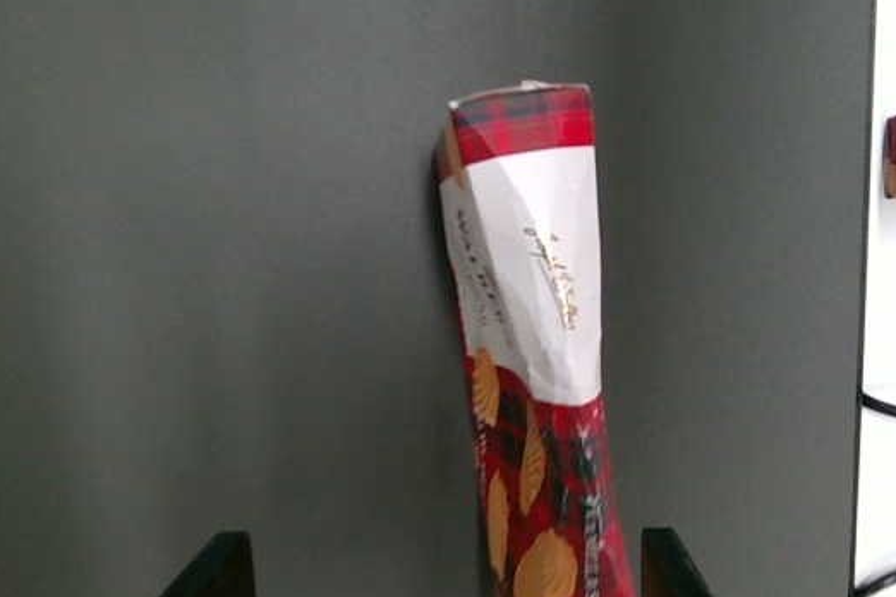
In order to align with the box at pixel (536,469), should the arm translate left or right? right
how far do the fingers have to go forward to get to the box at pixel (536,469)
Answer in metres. 0.061m
